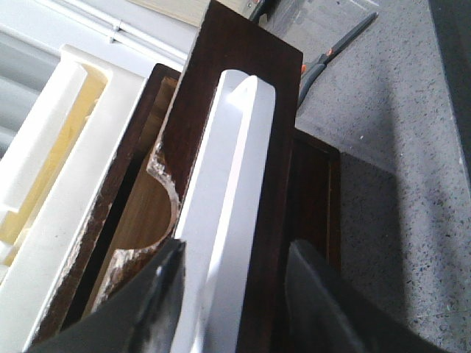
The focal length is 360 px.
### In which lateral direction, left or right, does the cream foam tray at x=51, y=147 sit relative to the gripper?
left

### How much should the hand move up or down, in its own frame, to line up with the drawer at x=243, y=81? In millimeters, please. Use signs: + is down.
-43

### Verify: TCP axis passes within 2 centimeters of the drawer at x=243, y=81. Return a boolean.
false

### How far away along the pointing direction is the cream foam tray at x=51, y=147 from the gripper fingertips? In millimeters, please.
152

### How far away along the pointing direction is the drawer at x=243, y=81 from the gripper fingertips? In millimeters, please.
104

